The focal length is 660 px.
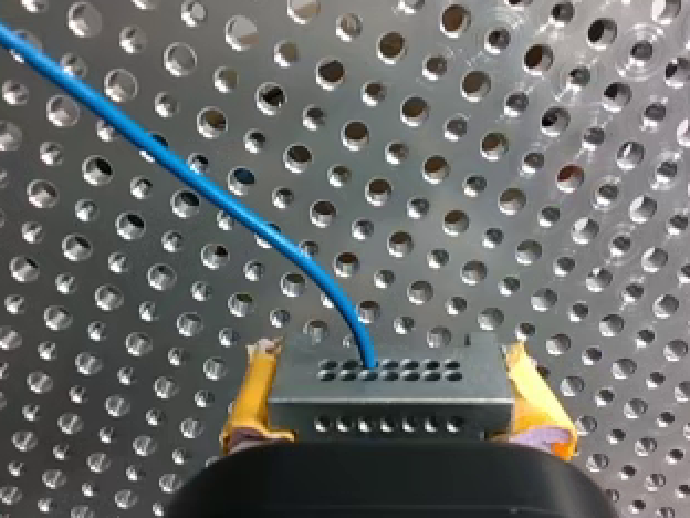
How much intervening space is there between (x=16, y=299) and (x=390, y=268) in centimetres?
13.0

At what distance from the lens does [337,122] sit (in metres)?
0.211

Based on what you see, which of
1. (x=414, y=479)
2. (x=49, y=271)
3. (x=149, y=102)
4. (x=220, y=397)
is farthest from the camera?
(x=220, y=397)

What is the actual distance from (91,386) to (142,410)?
0.020m

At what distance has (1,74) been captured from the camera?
206mm

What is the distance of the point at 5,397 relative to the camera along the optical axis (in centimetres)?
25.1

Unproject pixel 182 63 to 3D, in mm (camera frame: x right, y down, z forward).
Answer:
(-49, -59, 205)

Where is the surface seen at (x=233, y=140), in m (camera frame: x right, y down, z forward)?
(-0.035, -0.037, 0.214)

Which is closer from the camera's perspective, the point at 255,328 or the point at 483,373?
the point at 483,373

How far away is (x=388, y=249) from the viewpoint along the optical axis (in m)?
0.228

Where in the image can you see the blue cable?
[171, 164]

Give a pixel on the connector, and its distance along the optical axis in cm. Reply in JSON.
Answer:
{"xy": [388, 379], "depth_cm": 11.8}

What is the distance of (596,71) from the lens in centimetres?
20.6

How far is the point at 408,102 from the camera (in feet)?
0.699

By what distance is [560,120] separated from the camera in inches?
8.36

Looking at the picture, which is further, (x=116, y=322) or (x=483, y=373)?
(x=116, y=322)

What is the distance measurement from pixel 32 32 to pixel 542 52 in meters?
0.152

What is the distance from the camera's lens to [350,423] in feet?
0.371

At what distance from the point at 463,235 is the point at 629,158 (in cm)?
6.1
